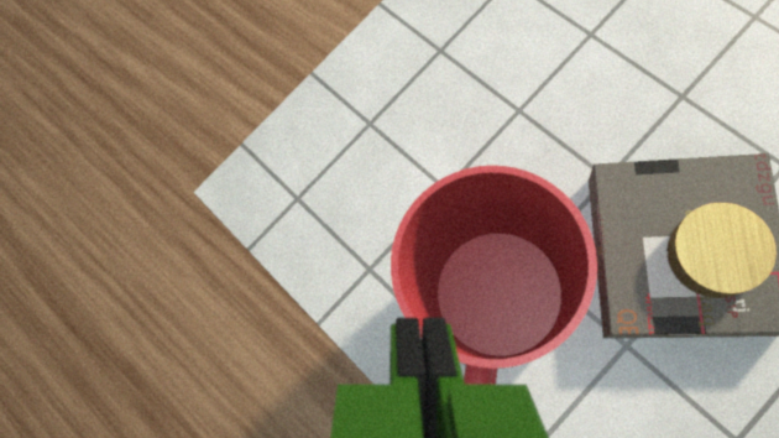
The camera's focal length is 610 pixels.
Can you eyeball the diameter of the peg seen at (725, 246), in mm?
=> 37
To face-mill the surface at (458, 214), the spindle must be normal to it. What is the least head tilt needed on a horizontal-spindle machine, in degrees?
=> 3
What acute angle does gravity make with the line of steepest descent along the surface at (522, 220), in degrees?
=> 3
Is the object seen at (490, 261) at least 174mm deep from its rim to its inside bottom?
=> nope
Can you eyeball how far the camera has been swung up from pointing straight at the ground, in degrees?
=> 18
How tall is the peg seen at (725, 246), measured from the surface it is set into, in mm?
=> 17
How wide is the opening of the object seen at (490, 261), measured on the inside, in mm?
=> 66
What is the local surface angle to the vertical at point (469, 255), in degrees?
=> 90
